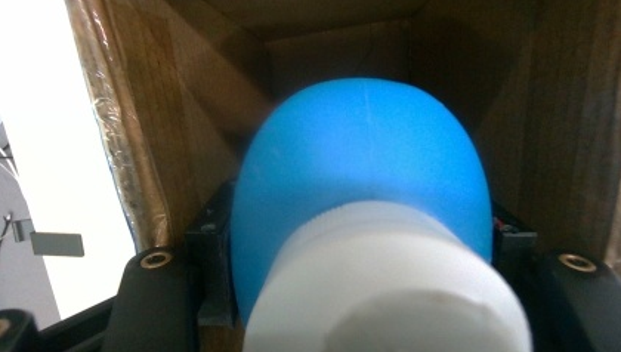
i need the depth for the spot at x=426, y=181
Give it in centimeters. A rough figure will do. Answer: roughly 7 cm
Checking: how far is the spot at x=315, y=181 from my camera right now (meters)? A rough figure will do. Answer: roughly 0.07 m
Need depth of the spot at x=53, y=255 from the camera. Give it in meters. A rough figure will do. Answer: roughly 0.29 m
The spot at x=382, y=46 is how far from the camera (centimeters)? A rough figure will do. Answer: roughly 22 cm
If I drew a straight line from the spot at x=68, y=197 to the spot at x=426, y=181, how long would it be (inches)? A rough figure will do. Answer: roughly 12 in
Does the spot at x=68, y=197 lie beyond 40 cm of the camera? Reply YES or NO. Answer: NO
